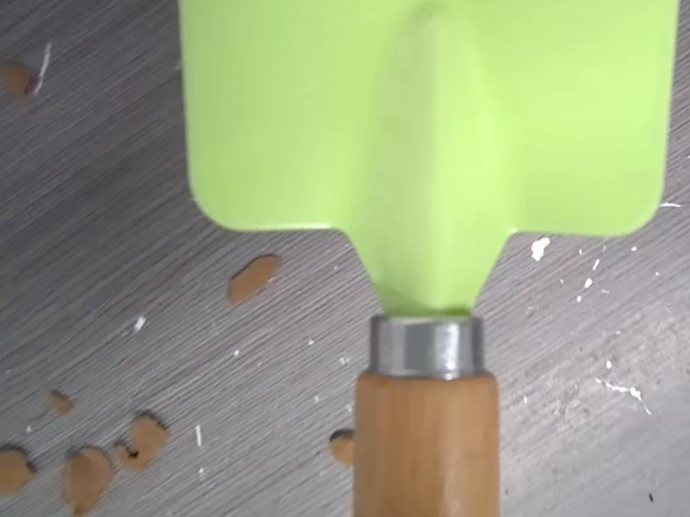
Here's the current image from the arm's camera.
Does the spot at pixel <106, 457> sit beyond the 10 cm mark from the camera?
Yes.
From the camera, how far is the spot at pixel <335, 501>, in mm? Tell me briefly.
Relative to the camera, the spot at pixel <335, 501> sits at a depth of 255 mm.
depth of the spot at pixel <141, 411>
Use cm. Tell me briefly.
Looking through the camera, the spot at pixel <141, 411> is about 26.3 cm away.
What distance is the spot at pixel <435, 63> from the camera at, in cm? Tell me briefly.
The spot at pixel <435, 63> is at a depth of 7.4 cm.
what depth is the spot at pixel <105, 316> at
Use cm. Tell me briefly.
The spot at pixel <105, 316> lies at roughly 26.2 cm from the camera.
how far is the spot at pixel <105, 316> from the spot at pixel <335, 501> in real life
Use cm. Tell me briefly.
The distance from the spot at pixel <335, 501> to the spot at pixel <105, 316> is 13.5 cm.
